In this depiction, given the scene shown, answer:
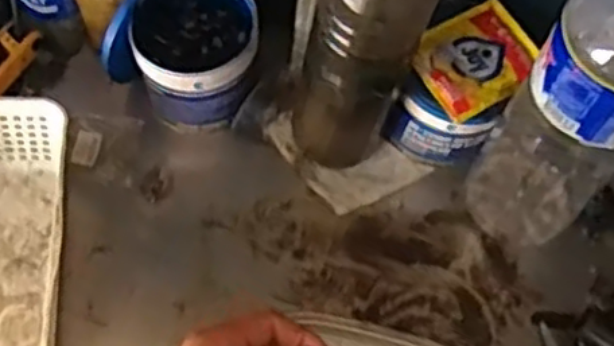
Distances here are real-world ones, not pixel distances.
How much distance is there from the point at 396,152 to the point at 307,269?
0.132 m

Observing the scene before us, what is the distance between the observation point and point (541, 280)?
2.205 ft

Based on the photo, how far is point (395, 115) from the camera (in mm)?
692

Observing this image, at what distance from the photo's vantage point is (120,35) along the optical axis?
0.635 metres

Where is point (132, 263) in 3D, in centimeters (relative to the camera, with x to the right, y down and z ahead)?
(-13.9, 7.2, 65.2)

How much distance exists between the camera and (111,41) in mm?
637

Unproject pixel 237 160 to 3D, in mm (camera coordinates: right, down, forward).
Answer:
(-59, -10, 701)

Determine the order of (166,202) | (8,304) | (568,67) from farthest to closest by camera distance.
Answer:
(166,202)
(8,304)
(568,67)

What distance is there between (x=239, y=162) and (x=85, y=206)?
13.3 centimetres

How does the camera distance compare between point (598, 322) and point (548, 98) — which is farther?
point (598, 322)

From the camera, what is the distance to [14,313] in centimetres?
60.9

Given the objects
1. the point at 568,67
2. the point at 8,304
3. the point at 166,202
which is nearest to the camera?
the point at 568,67

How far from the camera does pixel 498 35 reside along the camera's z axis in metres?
0.650

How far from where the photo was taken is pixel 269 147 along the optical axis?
0.706 m

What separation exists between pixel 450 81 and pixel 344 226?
0.483ft

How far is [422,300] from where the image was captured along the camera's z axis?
65.3 cm

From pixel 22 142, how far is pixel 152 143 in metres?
0.108

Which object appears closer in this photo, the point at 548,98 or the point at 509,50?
the point at 548,98

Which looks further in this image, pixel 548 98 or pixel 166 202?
pixel 166 202

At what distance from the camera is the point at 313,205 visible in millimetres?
686

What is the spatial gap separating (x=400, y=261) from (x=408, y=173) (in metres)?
0.079

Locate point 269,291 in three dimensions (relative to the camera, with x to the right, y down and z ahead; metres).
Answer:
(-0.029, 0.093, 0.648)

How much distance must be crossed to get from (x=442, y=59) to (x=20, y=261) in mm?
360
